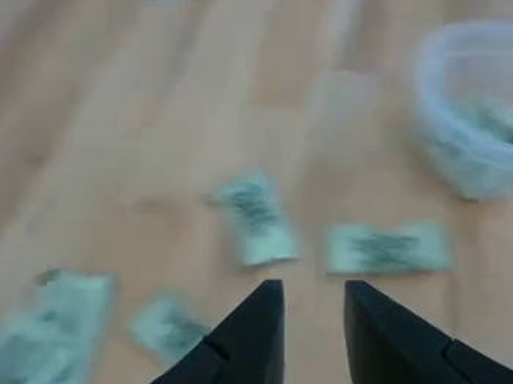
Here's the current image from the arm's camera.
Compute the real length of the stray packet seen at (x=367, y=251). Answer in meters. A rough figure will do.
0.06

